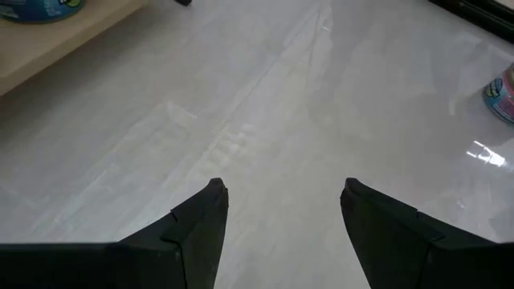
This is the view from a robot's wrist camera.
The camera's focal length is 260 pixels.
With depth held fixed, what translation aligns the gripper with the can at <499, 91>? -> 0.306 m to the right, 0.009 m up.
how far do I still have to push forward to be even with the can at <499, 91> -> 0.250 m.
